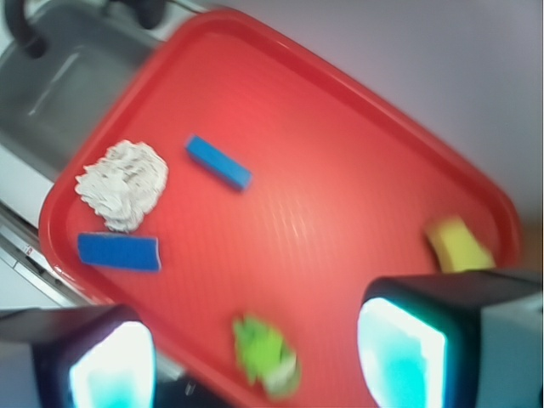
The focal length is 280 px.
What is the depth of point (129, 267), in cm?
22.7
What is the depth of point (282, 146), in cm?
26.6
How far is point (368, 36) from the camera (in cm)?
23.6
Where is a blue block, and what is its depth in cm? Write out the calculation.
Position in the image: (201, 150)
Edges: (189, 143), (248, 184)
Size in the image = √((248 - 189)² + (184 - 143)²) = 72 px
Actual size ≈ 6.0 cm
Depth = focal length × actual size / size in the image = 280 × 6.0 / 72 = 23.3 cm
